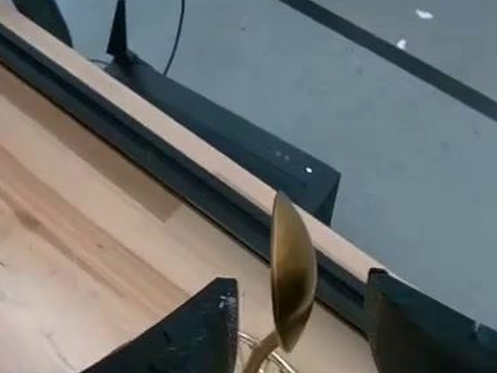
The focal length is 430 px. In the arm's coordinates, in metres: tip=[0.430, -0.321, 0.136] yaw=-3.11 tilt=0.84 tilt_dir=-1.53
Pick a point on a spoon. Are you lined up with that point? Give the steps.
Spoon: at (291, 248)
Spot straight below the gripper: (308, 284)
Error right in the image: about -0.005 m
Error up in the image: about 0.007 m
Image right, in the arm's axes = (cos(yaw), sin(yaw)) = (cos(-3.11), sin(-3.11)) = (-1.000, -0.032)
Image up, in the arm's axes = (-sin(yaw), cos(yaw)) = (0.032, -1.000)
Move = error right * image right + error up * image up = -0.005 * (-1.000, -0.032) + 0.007 * (0.032, -1.000) = (0.005, -0.007) m
New position = tip + move = (0.430, -0.321) + (0.005, -0.007) = (0.435, -0.328) m
Distance to move = sqrt(0.005^2 + (-0.007)^2) = 0.009 m
Lined up (within 0.02 m)? 0.009 < 0.02, so yes
